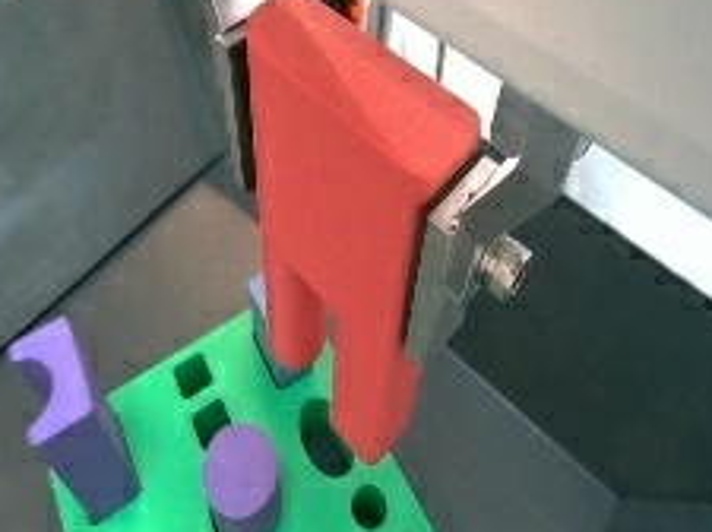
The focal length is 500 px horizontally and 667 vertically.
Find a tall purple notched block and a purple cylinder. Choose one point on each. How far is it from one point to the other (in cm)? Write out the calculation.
Tall purple notched block: pixel (77, 432), depth ≈ 28.6 cm
Purple cylinder: pixel (238, 476), depth ≈ 31.9 cm
Offset in the image plane ≈ 9.3 cm
Depth offset = 31.9 - 28.6 = 3.3 cm
Total distance = √(offset in the image plane² + depth offset²) = √(9.3² + 3.3²) = 9.9 cm
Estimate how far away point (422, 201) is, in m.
0.106
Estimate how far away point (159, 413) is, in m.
0.393
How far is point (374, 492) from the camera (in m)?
0.379
